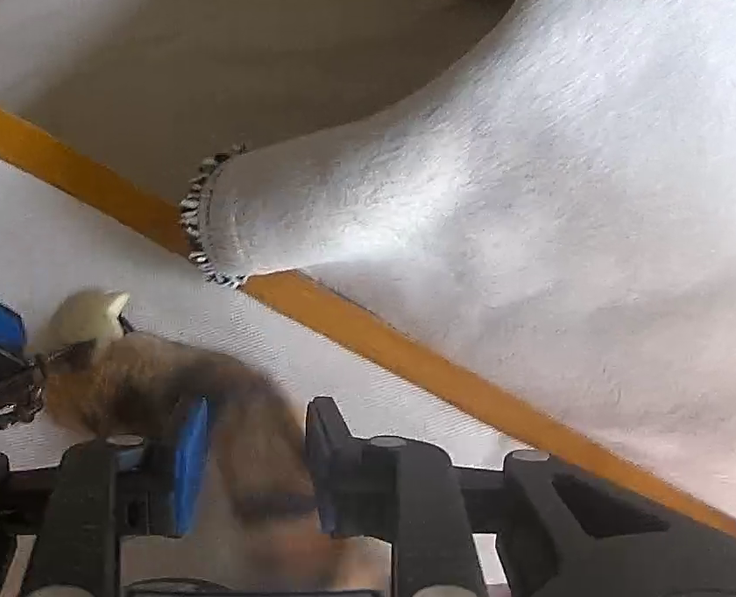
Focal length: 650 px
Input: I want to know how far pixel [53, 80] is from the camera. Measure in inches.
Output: 14.0 in.
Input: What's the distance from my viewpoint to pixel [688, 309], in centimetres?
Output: 14.7 cm.
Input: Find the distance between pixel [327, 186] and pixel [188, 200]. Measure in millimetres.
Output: 52 mm.
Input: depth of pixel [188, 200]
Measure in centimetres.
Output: 19.1 cm.
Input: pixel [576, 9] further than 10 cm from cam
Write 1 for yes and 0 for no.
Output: 1
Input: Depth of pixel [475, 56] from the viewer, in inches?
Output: 5.7 in.
